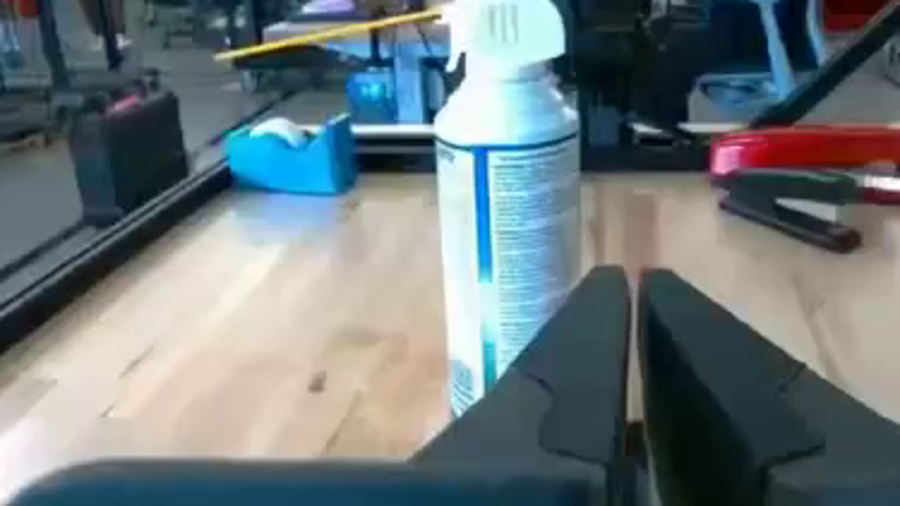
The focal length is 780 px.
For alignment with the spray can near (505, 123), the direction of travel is left.
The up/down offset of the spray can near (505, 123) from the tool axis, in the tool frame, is 3.2 cm down.
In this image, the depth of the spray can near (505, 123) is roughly 30.0 cm.
